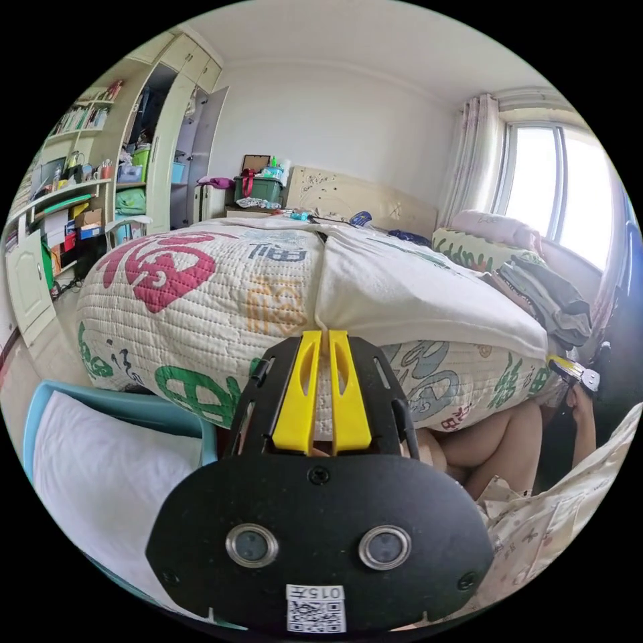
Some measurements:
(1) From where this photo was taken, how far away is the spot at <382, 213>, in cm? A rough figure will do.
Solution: It's 334 cm away.
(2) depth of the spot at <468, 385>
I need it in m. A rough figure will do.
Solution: Approximately 0.35 m.
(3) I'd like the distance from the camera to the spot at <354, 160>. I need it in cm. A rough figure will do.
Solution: The camera is 280 cm from the spot at <354, 160>.
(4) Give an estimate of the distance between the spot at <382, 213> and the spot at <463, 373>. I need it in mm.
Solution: Approximately 3987 mm.
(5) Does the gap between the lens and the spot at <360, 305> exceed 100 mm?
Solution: Yes
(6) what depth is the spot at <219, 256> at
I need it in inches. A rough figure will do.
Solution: The spot at <219, 256> sits about 13 in away.
